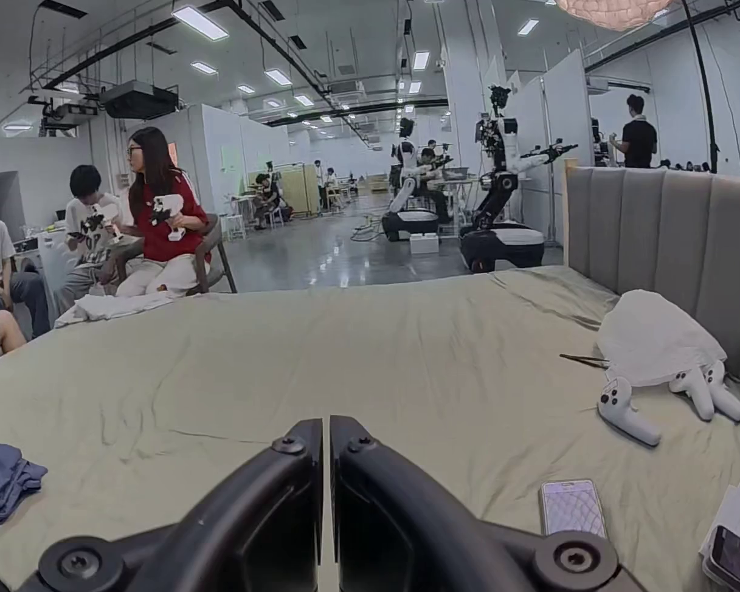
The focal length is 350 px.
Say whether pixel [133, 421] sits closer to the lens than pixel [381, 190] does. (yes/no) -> yes
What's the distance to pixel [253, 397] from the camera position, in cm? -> 60 centimetres
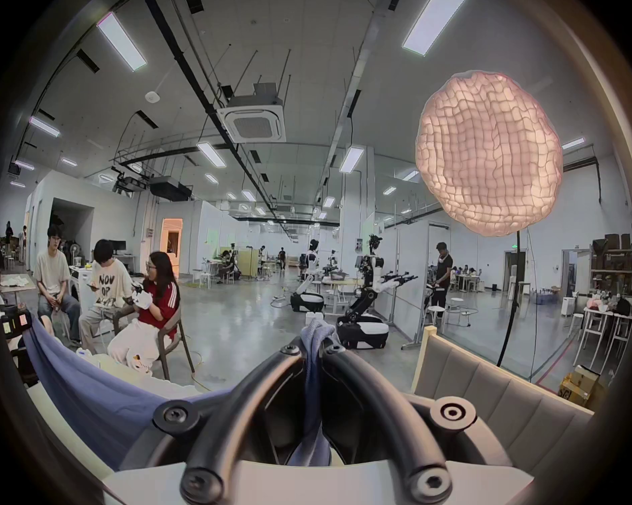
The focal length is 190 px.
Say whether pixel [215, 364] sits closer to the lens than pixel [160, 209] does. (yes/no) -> yes
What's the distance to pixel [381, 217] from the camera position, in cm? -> 774 centimetres
